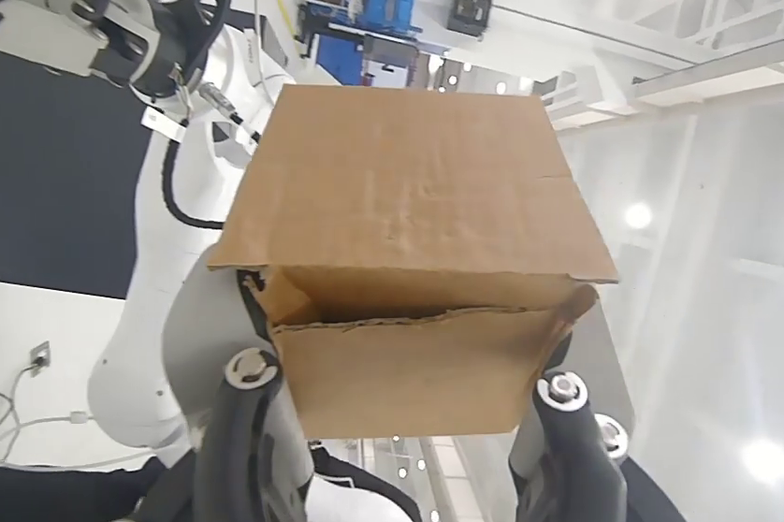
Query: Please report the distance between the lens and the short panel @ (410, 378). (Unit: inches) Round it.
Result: 5 inches.
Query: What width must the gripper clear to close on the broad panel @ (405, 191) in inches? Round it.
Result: 3 inches.
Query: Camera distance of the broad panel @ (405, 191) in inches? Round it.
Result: 4 inches.
